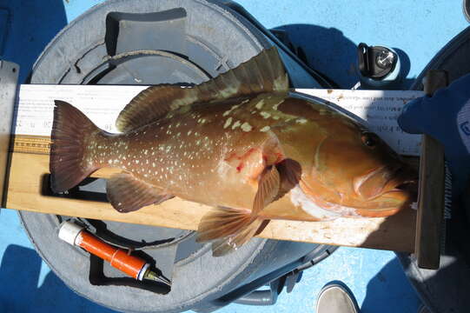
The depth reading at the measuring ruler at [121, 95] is 0.688 metres.
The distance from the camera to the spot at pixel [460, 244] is 0.577 metres.
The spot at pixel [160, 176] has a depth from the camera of 0.583 metres.
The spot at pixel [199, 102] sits 0.574 metres from the camera.
